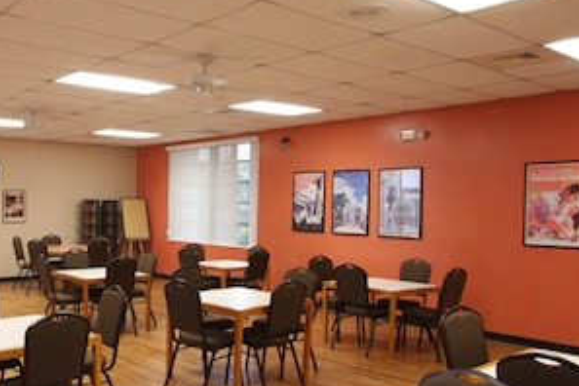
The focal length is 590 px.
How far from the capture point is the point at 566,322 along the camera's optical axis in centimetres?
687

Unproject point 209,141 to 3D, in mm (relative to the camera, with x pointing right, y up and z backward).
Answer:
(-1551, 964, -11067)

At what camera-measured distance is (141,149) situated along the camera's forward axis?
42.0 feet

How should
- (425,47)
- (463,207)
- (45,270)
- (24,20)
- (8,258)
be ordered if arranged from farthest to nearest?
(8,258) → (463,207) → (45,270) → (425,47) → (24,20)

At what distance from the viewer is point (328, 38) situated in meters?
4.57

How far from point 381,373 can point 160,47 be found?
358cm

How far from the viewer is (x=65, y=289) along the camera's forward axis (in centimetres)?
766

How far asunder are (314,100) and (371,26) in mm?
2938

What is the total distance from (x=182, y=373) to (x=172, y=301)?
955 millimetres

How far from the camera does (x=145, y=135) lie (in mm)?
10573

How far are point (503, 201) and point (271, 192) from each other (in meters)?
3.78

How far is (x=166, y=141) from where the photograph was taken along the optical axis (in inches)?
460

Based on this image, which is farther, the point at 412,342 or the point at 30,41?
the point at 412,342

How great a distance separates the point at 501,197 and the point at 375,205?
1717 mm

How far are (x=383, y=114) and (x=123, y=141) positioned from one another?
556cm

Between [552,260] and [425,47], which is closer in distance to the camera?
[425,47]

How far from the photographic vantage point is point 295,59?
5205 millimetres

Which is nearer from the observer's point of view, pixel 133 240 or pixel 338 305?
pixel 338 305

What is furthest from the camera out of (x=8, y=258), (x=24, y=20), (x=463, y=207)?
(x=8, y=258)

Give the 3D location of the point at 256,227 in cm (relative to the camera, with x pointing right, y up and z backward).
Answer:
(-62, -60, -1025)

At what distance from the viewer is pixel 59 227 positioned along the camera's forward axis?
11543 mm

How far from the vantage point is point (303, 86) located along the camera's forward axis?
6391 millimetres

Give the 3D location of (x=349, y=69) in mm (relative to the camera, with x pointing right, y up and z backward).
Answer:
(500, 1112, -5632)
